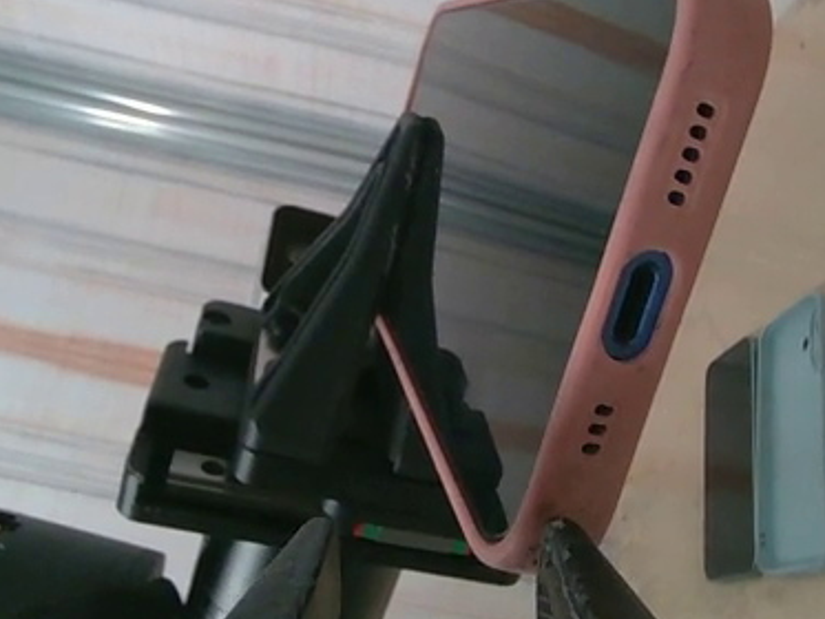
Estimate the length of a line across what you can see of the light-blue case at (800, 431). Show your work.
Real span ≈ 15.0 cm
Edges: (800, 303), (800, 573)
Span in pixels = 573 − 303 = 270 px
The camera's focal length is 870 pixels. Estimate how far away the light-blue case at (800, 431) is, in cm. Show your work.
Depth = focal length × real span ÷ span in pixels = 870 × 15.0 ÷ 270 = 48.3 cm
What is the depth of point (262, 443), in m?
0.197
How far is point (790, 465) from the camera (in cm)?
47.9
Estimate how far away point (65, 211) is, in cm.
85.6
